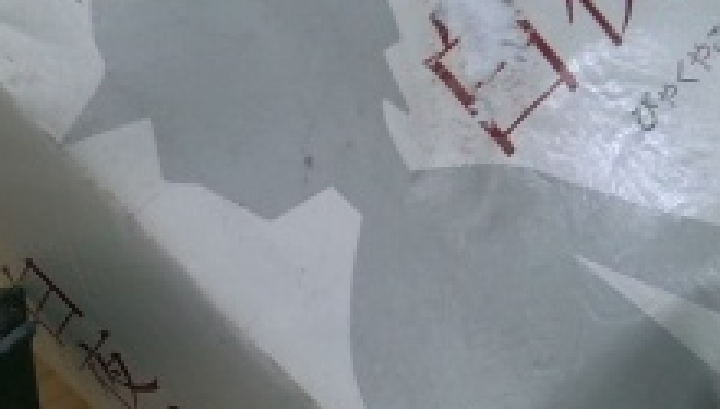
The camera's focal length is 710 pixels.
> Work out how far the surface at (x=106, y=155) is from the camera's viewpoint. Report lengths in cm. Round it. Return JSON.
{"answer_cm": 7}
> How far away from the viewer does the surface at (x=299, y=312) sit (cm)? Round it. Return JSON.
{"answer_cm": 7}
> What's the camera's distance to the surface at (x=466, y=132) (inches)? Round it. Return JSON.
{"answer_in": 4}
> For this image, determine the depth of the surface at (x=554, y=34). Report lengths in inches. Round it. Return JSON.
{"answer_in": 4}
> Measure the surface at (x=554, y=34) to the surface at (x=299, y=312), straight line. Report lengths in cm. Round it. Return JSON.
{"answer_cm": 5}
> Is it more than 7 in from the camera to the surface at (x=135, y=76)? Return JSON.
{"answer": false}
